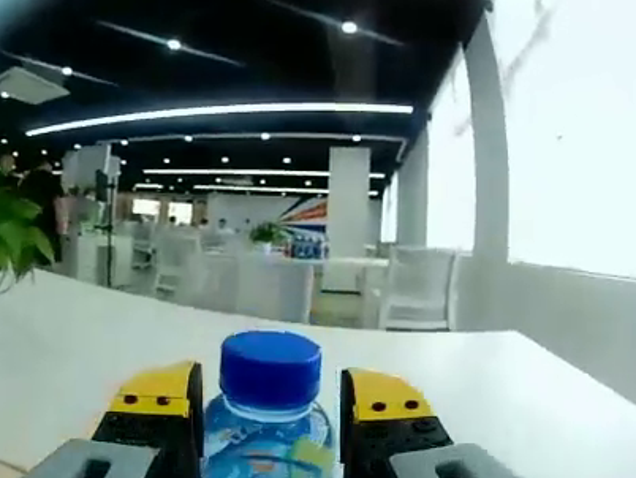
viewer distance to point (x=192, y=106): 12.1 ft
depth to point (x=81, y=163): 12.5 ft
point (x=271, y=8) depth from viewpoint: 7.6 ft
